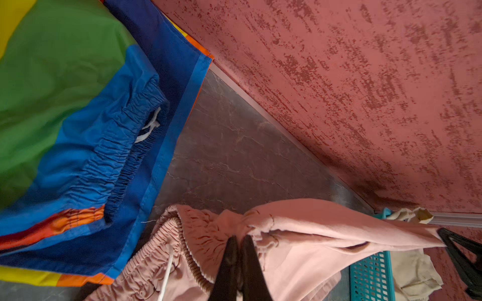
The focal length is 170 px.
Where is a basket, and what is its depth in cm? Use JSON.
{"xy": [370, 272], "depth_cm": 44.3}
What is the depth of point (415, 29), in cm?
21.9
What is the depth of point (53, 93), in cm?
15.3
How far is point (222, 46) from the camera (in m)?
0.327
